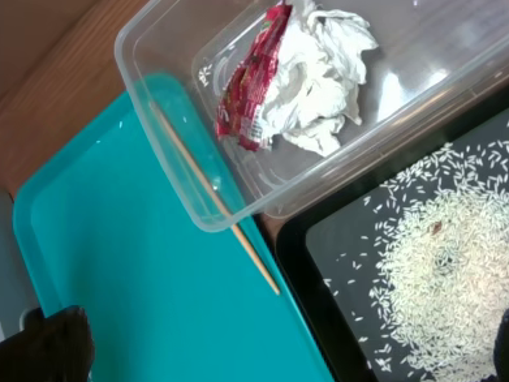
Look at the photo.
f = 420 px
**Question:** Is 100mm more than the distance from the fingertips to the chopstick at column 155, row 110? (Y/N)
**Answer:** N

